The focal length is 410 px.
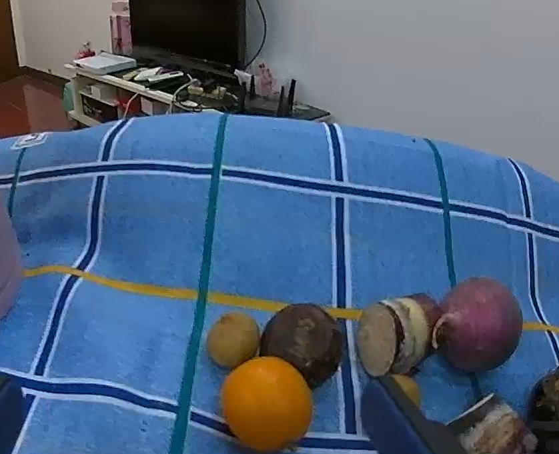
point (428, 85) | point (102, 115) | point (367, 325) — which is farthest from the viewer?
point (102, 115)

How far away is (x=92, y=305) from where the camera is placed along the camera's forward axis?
198 mm

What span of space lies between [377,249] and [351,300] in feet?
0.13

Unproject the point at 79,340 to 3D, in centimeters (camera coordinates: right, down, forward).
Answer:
(-9.7, 5.6, 17.8)

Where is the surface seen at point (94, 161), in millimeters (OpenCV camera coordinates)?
(-123, -47, 254)

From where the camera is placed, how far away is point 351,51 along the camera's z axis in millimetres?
1383

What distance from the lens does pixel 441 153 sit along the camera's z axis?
286mm

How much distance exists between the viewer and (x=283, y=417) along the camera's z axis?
0.474ft

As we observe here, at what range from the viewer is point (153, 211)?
9.51 inches

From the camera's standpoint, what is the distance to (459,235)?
26.2 centimetres

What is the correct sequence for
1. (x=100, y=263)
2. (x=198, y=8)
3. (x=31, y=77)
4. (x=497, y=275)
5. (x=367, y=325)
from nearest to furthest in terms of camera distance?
(x=367, y=325), (x=100, y=263), (x=497, y=275), (x=198, y=8), (x=31, y=77)

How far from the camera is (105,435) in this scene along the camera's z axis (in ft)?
0.46

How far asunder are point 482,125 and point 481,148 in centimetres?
7.5

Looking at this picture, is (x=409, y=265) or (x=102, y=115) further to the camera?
(x=102, y=115)

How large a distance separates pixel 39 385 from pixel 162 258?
0.10 metres

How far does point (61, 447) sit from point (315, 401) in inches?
4.60

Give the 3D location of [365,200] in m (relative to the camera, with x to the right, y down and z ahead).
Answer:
(0.056, -0.018, 0.261)

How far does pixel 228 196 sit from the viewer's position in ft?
0.81

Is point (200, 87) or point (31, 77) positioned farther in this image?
point (31, 77)

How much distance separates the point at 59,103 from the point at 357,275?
320.4cm

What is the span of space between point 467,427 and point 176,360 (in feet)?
0.45

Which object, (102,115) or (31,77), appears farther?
(31,77)

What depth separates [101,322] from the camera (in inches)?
7.46
